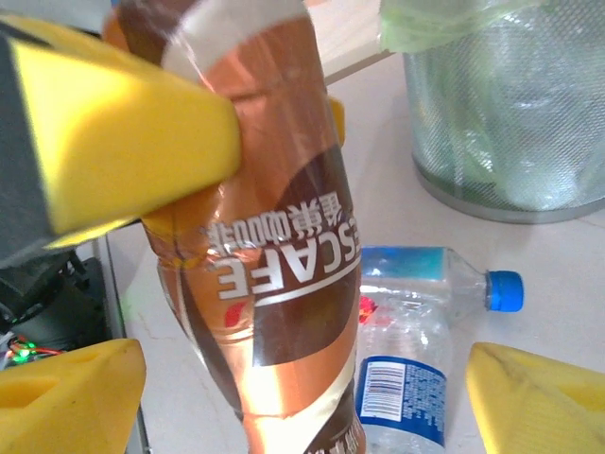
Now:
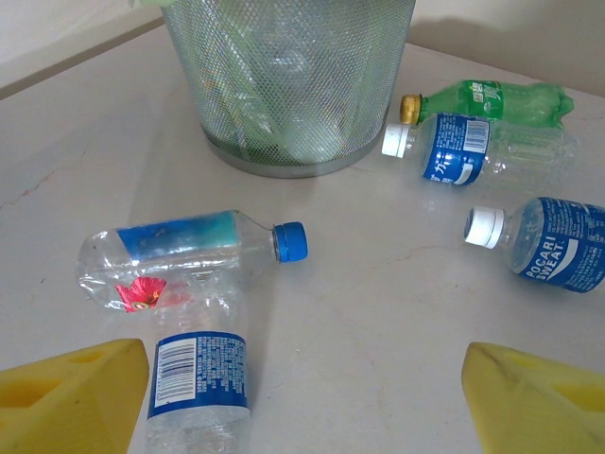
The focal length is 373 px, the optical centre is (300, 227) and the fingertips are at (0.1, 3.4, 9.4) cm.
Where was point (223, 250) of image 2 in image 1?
[434, 285]
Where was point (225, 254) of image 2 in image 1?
[435, 290]
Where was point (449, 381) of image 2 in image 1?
out of view
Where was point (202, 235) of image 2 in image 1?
[414, 266]
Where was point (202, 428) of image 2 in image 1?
[404, 452]
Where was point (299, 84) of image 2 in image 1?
[538, 127]
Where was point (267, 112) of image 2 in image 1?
[494, 151]
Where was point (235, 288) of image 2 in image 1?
[442, 325]
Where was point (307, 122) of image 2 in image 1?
[539, 166]
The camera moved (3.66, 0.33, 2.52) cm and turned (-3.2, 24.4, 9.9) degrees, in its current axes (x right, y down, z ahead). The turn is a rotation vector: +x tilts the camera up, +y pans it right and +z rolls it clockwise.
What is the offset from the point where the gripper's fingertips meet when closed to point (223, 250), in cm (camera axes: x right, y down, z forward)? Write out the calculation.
Match in image 1: (434, 285)
Lens distortion: small
Corrected for the turn = (434, 285) rotated by (3.2, -24.4, -9.9) degrees = (276, 252)
Parallax in x = 276 - 223 = 53 px
Pixels from centre = 276 - 300 = -24 px
Depth = (focal length * move right - pixels from centre * move ahead) / parallax = (373 * 3.66 - (-24) * 2.52) / 53 = (1365.18 - (-60.48)) / 53 = 1425.66 / 53 = 26.9 cm
Right of the camera = (x - centre x) * depth / focal length = (223 - 300) * 26.9 / 373 = -5.6 cm
Down from the camera = (y - centre y) * depth / focal length = (250 - 227) * 26.9 / 373 = 1.7 cm
From the fingertips = (right, down, depth) - fingertips = (-5.6, 1.7, 26.9) - (0.1, 3.4, 9.4) = (-5.7, -1.7, 17.5) cm
Would the fingertips close on that exact spot? no
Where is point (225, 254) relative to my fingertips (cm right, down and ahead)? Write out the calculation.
Match in image 1: (435, 290)
Lens distortion: small
Corrected for the turn = (435, 290) rotated by (3.2, -24.4, -9.9) degrees = (277, 256)
Parallax in x = 277 - 225 = 52 px
Pixels from centre = 277 - 300 = -23 px
Depth = (focal length * move right - pixels from centre * move ahead) / parallax = (373 * 3.66 - (-23) * 2.52) / 52 = (1365.18 - (-57.96)) / 52 = 1423.14 / 52 = 27.4 cm
Right of the camera = (x - centre x) * depth / focal length = (225 - 300) * 27.4 / 373 = -5.5 cm
Down from the camera = (y - centre y) * depth / focal length = (254 - 227) * 27.4 / 373 = 2.0 cm
From the fingertips = (right, down, depth) - fingertips = (-5.5, 2.0, 27.4) - (0.1, 3.4, 9.4) = (-5.6, -1.4, 18.0) cm
Would the fingertips close on that exact spot? no
